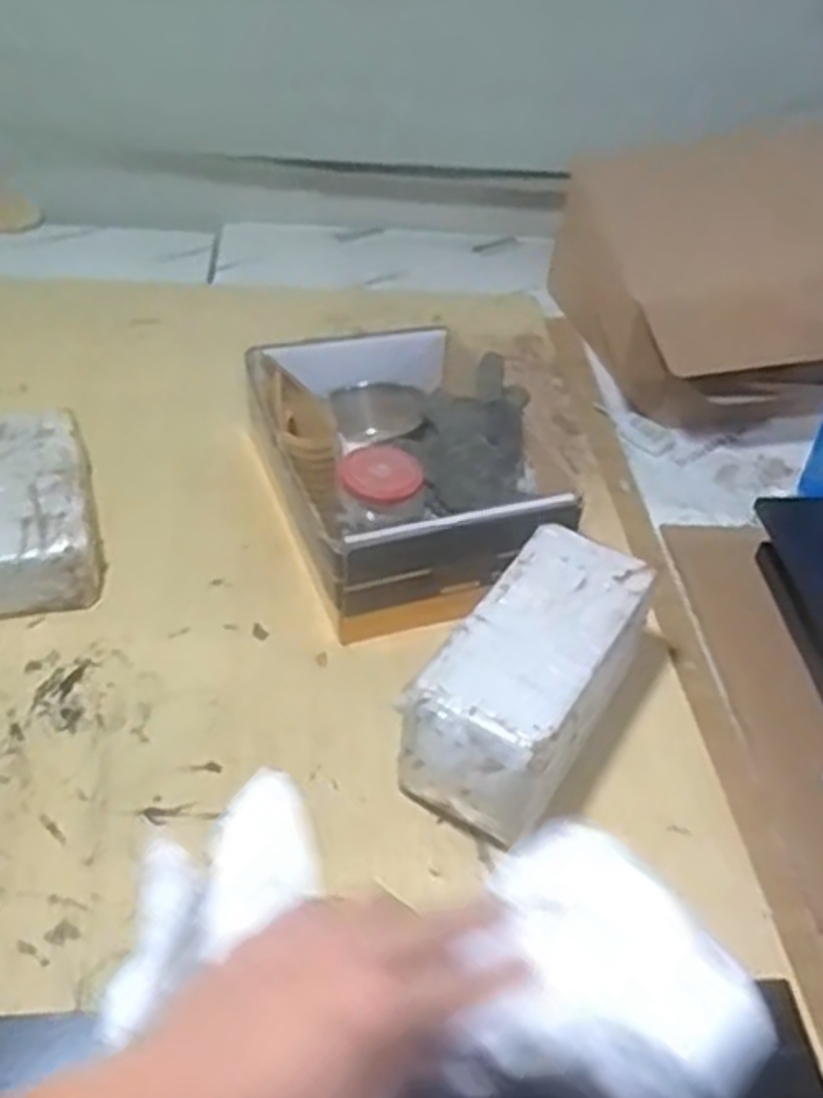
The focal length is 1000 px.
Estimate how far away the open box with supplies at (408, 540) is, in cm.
87.6
